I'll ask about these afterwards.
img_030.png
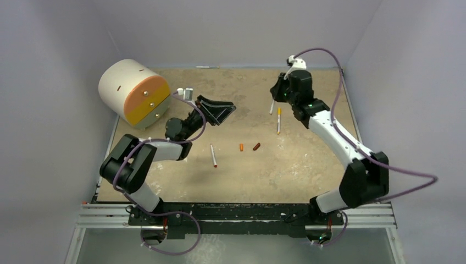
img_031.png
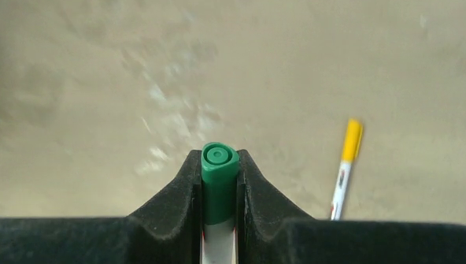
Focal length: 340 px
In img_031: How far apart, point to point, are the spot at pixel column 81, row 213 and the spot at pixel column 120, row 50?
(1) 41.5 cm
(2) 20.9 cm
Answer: (2) 20.9 cm
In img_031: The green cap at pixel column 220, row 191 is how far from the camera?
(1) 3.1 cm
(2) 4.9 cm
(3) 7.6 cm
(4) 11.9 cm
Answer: (4) 11.9 cm
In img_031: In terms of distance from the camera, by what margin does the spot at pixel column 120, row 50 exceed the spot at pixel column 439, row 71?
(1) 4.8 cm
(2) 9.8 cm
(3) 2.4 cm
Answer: (2) 9.8 cm
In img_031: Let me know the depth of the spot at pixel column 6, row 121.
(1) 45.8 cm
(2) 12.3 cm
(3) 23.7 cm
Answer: (1) 45.8 cm
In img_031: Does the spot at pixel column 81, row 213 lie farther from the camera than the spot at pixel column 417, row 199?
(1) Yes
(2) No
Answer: (1) Yes
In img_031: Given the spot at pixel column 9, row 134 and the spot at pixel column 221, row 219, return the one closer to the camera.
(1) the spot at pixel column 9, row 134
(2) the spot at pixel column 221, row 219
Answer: (2) the spot at pixel column 221, row 219
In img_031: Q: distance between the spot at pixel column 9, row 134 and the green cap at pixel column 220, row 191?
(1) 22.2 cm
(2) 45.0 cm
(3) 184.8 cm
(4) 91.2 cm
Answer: (2) 45.0 cm
